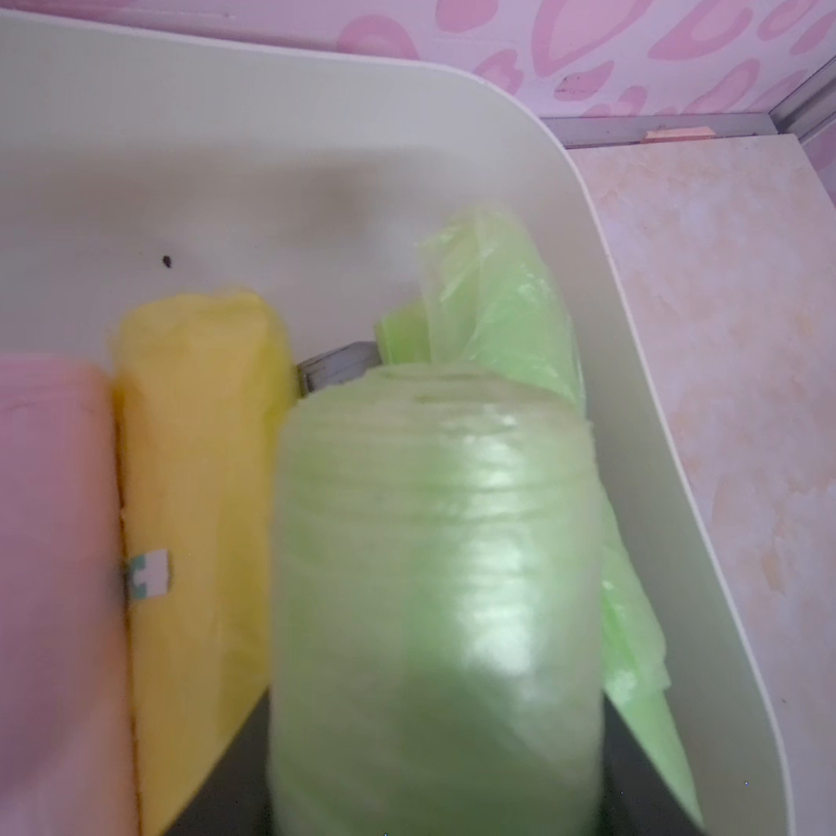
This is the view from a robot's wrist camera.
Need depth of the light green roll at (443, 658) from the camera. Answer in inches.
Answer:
2.2 inches.
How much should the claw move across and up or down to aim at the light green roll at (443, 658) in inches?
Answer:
Right by 0.0 inches, up by 1.4 inches.
